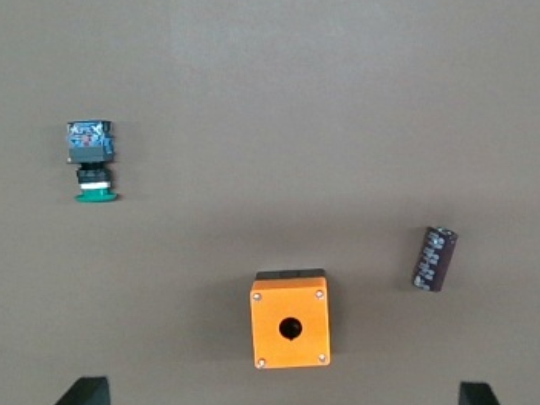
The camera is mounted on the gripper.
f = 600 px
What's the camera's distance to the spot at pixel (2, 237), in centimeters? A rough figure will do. 63 cm
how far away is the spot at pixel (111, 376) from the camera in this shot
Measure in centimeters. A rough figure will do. 65 cm
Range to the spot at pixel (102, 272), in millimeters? 634 mm
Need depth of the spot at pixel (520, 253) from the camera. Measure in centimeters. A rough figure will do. 60 cm
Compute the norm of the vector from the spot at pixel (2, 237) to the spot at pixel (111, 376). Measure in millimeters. 183 mm
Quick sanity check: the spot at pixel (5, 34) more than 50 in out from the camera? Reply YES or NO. NO
